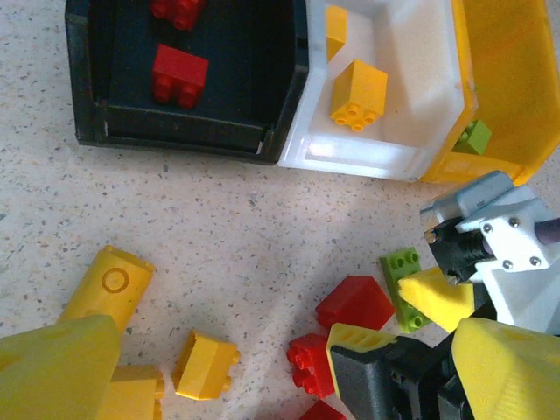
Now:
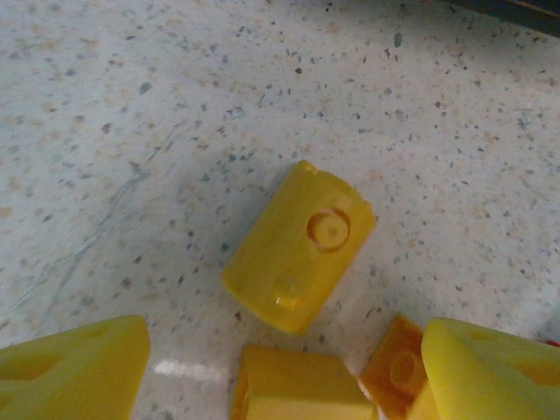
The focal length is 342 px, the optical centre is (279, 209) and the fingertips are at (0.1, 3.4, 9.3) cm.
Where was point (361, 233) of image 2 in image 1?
[138, 279]
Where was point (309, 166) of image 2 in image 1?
[110, 247]
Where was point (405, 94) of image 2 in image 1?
[175, 196]
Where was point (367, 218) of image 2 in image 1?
[141, 271]
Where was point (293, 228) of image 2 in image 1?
[93, 283]
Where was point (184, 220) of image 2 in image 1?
[34, 293]
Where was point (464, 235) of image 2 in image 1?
[227, 272]
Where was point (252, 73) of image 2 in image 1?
[74, 198]
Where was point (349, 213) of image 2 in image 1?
[125, 268]
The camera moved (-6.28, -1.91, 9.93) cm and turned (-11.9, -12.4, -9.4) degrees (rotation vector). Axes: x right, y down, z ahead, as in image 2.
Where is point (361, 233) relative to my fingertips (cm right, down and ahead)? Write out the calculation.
Same point in image 1: (138, 279)
Lens distortion: small
Without the rotation = (138, 279) rotated by (11.9, 12.4, 9.4) degrees = (217, 189)
Disparity in x = 217 - 361 = -144 px
Pixels from centre = 217 - 279 = -62 px
Depth = (focal length * move right - pixels from centre * move ahead) / disparity = (342 * (-6.28) - (-62) * 9.93) / (-144) = (-2147.76 - (-615.66)) / (-144) = -1532.1 / (-144) = 10.6 cm
Right of the camera = (x - centre x) * depth / focal length = (361 - 279) * 10.6 / 342 = 2.5 cm
Down from the camera = (y - centre y) * depth / focal length = (233 - 209) * 10.6 / 342 = 0.7 cm
From the fingertips = (right, down, depth) - fingertips = (2.5, 0.7, 10.6) - (0.1, 3.4, 9.3) = (2.4, -2.7, 1.3) cm
Between the fingers? no
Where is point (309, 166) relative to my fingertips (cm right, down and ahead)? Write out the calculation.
Same point in image 1: (110, 247)
Lens distortion: small
Without the rotation = (110, 247) rotated by (11.9, 12.4, 9.4) degrees = (196, 155)
Disparity in x = 196 - 309 = -113 px
Pixels from centre = 196 - 279 = -83 px
Depth = (focal length * move right - pixels from centre * move ahead) / disparity = (342 * (-6.28) - (-83) * 9.93) / (-113) = (-2147.76 - (-824.19)) / (-113) = -1323.57 / (-113) = 11.7 cm
Right of the camera = (x - centre x) * depth / focal length = (309 - 279) * 11.7 / 342 = 1.0 cm
Down from the camera = (y - centre y) * depth / focal length = (166 - 209) * 11.7 / 342 = -1.5 cm
From the fingertips = (right, down, depth) - fingertips = (1.0, -1.5, 11.7) - (0.1, 3.4, 9.3) = (0.9, -4.9, 2.4) cm
Between the fingers? no
